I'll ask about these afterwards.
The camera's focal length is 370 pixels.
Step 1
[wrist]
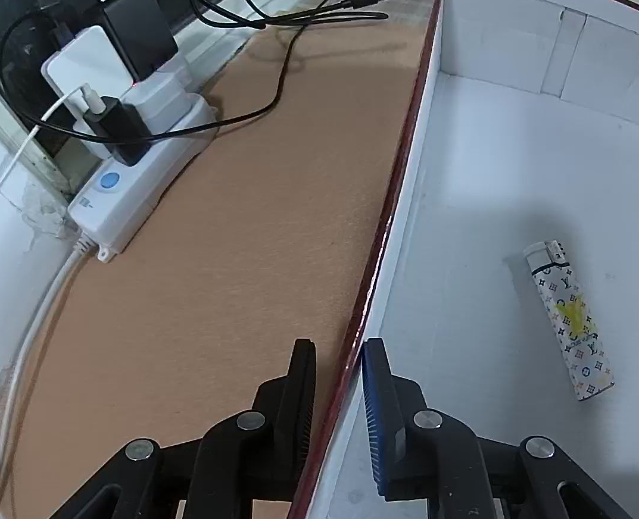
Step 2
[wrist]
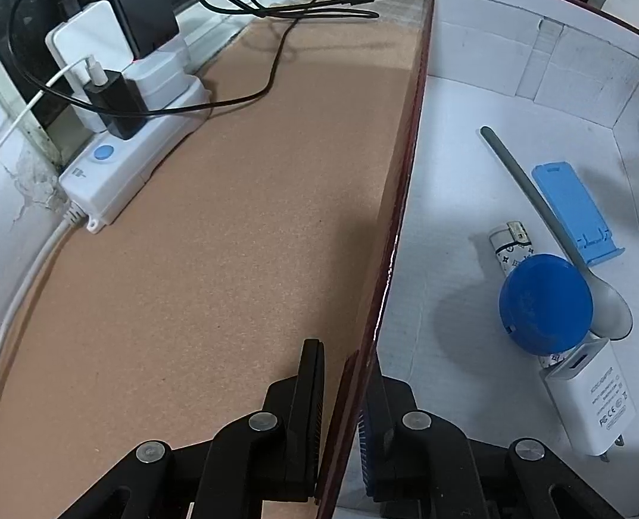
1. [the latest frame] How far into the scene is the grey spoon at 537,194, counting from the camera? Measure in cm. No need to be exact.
20
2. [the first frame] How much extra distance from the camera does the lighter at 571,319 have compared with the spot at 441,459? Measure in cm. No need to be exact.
8
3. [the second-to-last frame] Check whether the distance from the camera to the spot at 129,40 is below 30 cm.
yes
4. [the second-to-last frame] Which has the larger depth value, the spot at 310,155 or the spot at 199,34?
spot at 199,34
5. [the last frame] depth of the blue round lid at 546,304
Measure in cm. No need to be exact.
14
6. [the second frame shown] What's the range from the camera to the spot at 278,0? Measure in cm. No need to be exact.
34
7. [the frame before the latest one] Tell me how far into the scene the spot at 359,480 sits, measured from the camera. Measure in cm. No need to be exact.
13
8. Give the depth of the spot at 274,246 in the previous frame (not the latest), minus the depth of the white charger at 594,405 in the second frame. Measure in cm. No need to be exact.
8
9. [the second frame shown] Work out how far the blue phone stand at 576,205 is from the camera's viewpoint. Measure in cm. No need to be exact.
19
